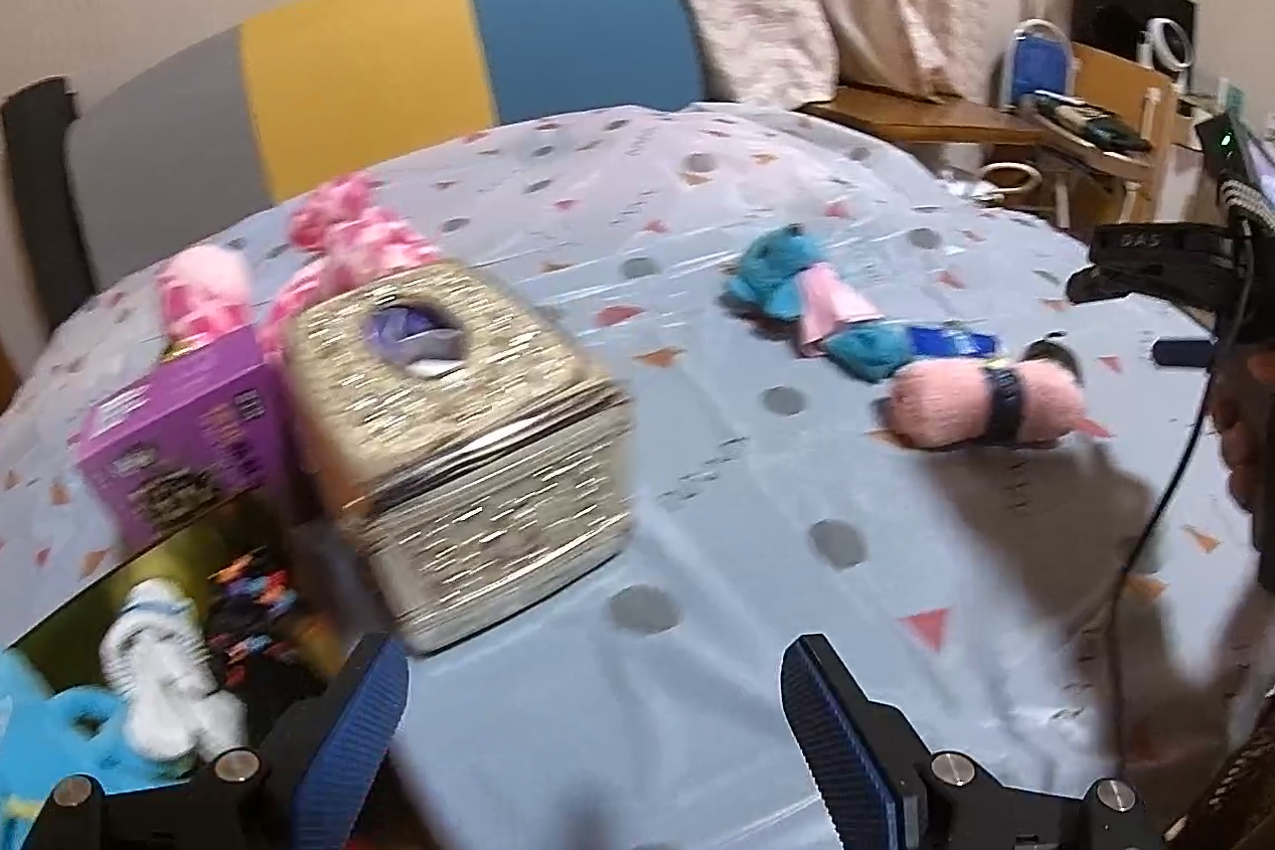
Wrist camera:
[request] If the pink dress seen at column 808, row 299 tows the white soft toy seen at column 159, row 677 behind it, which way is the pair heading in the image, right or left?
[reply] right
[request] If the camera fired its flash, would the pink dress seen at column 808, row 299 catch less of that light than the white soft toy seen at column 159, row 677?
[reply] yes
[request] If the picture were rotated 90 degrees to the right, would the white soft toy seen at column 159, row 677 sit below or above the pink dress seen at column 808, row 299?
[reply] above
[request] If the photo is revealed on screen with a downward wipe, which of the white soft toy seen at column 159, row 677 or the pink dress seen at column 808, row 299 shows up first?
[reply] the pink dress
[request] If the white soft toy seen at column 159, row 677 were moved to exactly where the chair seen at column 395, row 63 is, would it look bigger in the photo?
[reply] no
